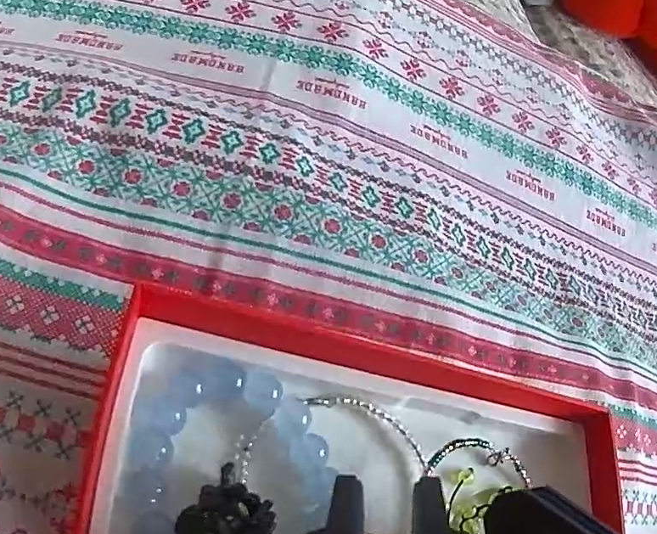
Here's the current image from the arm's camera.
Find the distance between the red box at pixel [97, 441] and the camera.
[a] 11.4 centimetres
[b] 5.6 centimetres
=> [a]
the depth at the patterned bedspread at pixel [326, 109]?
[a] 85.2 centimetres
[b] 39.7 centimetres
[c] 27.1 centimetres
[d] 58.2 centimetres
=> [c]
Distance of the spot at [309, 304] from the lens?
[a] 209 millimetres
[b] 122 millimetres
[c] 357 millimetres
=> [a]
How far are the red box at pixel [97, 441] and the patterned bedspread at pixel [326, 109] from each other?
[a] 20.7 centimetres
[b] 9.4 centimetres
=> [a]
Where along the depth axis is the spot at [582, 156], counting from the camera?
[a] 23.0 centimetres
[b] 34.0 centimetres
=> [b]
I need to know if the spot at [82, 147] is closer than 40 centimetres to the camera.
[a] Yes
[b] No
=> [a]
